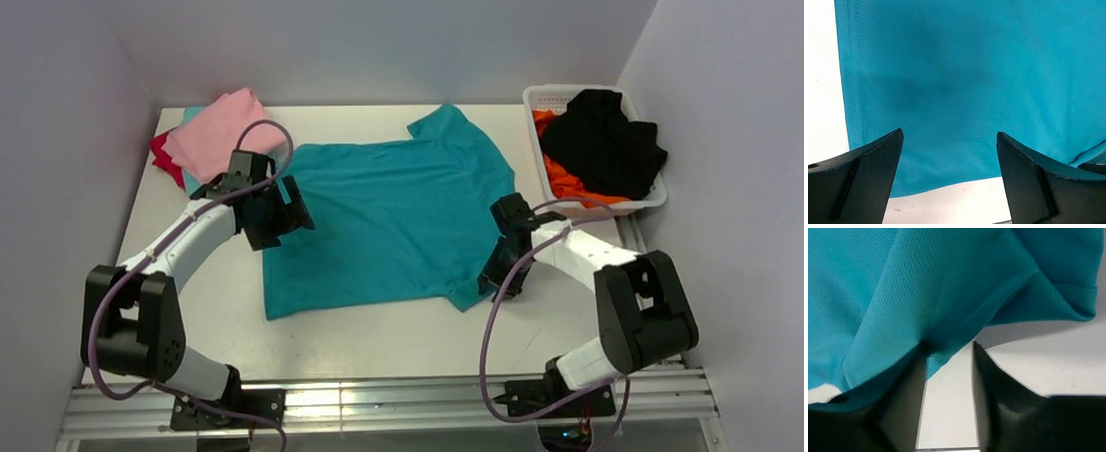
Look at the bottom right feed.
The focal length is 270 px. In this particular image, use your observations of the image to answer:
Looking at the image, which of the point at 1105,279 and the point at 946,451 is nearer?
the point at 1105,279

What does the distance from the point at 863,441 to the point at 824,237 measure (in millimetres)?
89

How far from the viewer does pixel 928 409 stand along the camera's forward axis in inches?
9.12

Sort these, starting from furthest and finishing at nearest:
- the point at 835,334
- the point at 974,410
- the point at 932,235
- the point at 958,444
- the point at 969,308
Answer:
1. the point at 958,444
2. the point at 974,410
3. the point at 835,334
4. the point at 969,308
5. the point at 932,235

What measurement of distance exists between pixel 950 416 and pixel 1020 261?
168mm

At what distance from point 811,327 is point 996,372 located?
4.43 inches

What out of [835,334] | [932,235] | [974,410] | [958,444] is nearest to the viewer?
[932,235]

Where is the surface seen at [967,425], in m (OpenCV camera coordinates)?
(0.009, 0.074, 0.243)

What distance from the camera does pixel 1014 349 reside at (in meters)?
0.15

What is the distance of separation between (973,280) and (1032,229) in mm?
29

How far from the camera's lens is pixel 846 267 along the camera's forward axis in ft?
0.39

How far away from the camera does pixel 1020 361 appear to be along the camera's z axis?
0.16 m

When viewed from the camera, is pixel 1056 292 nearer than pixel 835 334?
Yes

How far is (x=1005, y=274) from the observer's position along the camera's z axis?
3.99 inches

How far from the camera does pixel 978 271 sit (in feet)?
0.34

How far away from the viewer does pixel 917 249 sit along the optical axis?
9.8cm

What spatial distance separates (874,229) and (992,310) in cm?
5.7

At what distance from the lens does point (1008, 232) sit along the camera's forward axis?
0.297ft

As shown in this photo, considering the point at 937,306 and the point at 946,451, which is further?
the point at 946,451

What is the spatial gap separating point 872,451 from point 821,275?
0.10 metres

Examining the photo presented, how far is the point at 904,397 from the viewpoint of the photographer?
0.09 m

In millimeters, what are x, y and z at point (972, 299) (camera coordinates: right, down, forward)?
(6, -17, 112)

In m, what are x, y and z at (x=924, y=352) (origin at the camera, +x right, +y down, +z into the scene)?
(-0.016, 0.006, 0.135)
